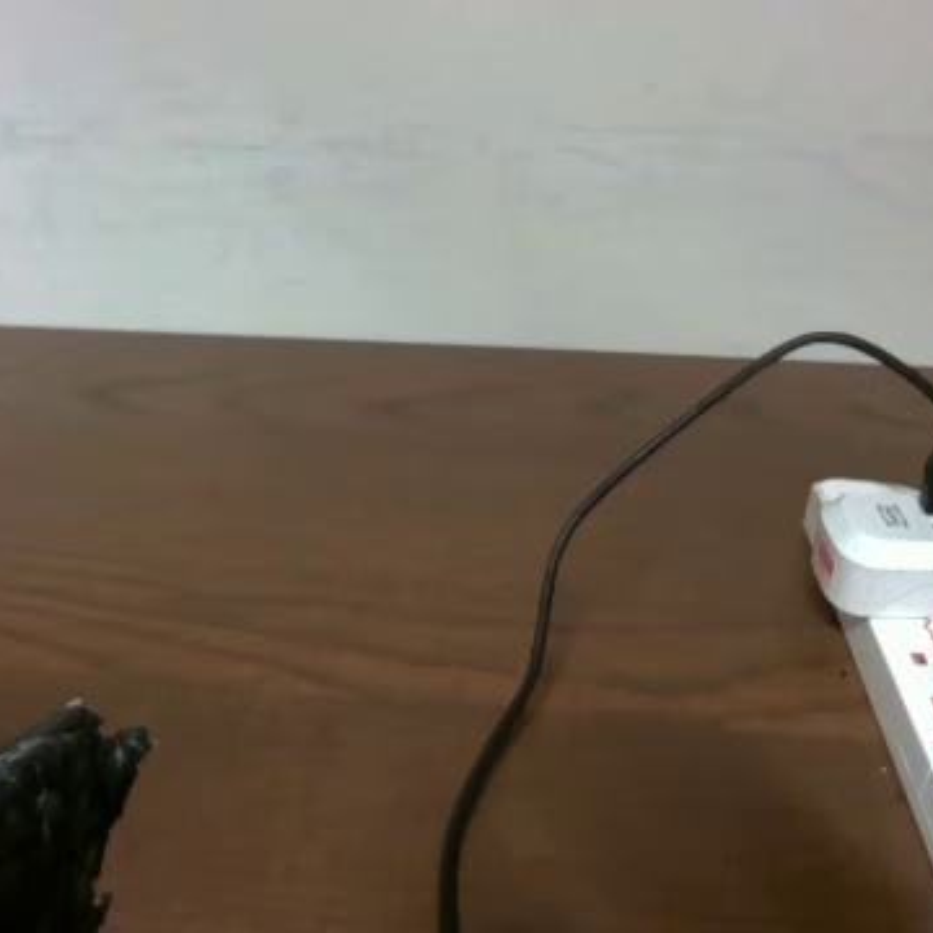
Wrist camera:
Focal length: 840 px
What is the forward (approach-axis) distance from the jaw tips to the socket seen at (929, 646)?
187 mm.
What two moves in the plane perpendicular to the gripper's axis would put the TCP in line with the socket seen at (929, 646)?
158 mm to the right, 122 mm down.
